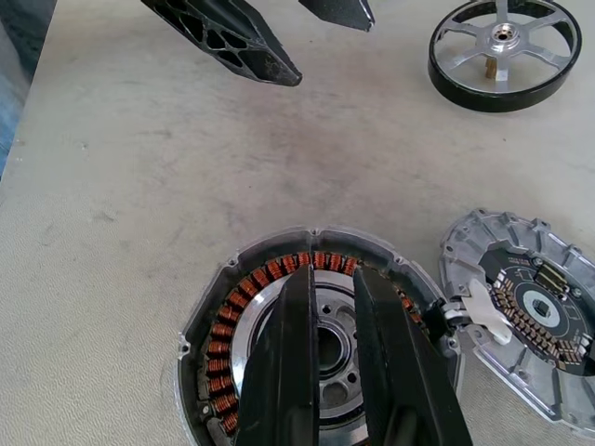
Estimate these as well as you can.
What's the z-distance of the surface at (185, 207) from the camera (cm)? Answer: 18.9
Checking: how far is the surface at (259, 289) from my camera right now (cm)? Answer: 14.1
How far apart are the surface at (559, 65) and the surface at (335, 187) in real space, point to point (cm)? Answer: 14.9
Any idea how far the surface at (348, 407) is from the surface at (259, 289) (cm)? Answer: 5.4
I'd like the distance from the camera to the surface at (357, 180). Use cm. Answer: 19.9
